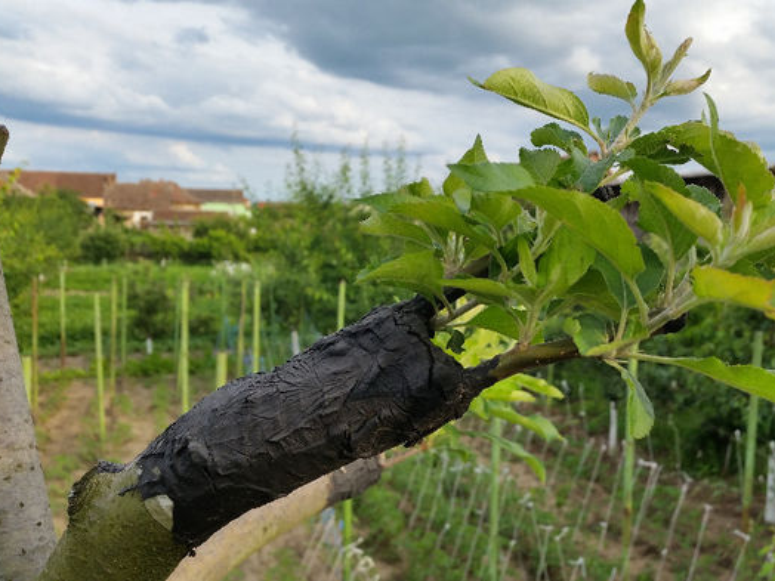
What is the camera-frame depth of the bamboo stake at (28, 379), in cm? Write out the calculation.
Edge pixels: (27, 355), (29, 403)
True span across the line of sight ≈ 34.5 cm
Span in the image = √((29 − 27)² + (403 − 355)²) = 48 px
Focal length ≈ 790 px
Distance = focal length × true span / span in the image = 790 × 34.5 / 48 = 567.8 cm
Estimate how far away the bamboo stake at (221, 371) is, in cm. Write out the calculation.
Edge pixels: (222, 350), (221, 386)
True span across the line of sight ≈ 19.8 cm
Span in the image = √((222 − 221)² + (386 − 350)²) = 36 px
Distance = focal length × true span / span in the image = 790 × 19.8 / 36 = 434.5 cm
